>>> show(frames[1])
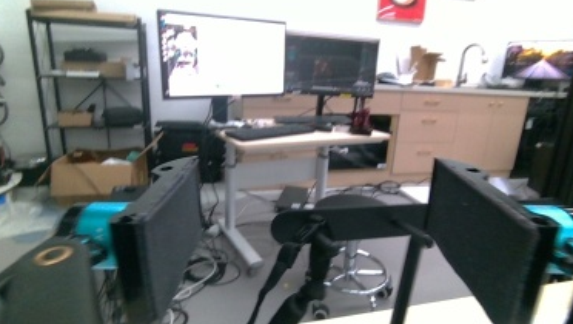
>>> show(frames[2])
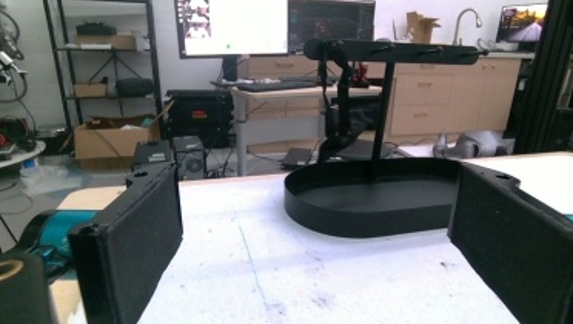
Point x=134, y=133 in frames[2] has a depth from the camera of 7.6 feet.
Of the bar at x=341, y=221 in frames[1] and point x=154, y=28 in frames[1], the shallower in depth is the bar at x=341, y=221 in frames[1].
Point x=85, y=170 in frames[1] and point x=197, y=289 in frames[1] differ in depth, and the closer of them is point x=197, y=289 in frames[1].
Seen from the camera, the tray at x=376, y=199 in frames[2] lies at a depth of 1.4 feet.
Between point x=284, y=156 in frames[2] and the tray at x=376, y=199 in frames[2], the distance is 7.8 feet.
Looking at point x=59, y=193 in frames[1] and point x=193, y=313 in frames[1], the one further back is point x=59, y=193 in frames[1].
